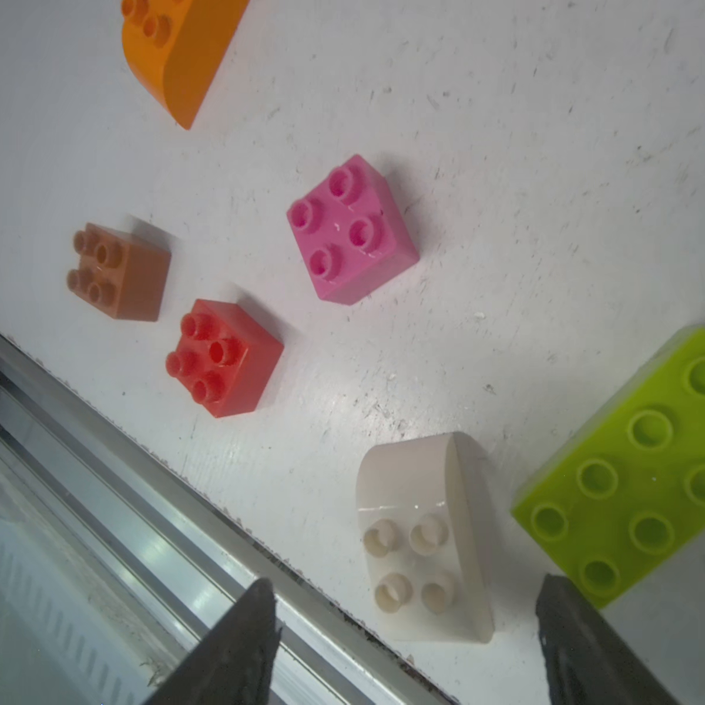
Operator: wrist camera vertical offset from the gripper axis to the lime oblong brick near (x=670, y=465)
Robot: 2.9 centimetres up
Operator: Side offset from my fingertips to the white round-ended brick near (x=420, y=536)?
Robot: 0.8 centimetres to the right
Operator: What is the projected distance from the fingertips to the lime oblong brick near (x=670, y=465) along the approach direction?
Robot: Approx. 0.9 centimetres
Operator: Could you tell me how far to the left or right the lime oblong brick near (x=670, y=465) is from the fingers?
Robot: 6.1 centimetres to the right
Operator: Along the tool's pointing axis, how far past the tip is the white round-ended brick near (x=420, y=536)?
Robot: Approx. 2.0 centimetres
